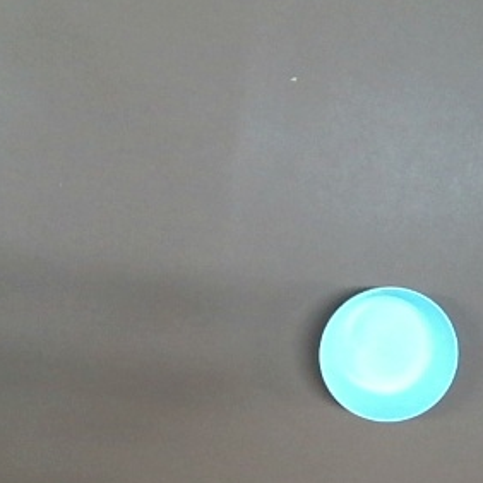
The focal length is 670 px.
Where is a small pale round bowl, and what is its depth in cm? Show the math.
Pixel: (387, 339)
Edges: (319, 355), (458, 355)
Apparent size = 458 - 319 = 139 px
Physical size ≈ 12.1 cm
Depth = focal length * physical size / apparent size = 670 * 12.1 / 139 = 58.3 cm
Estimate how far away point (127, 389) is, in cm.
63.2
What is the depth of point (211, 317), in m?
0.62
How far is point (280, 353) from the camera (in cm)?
61.9
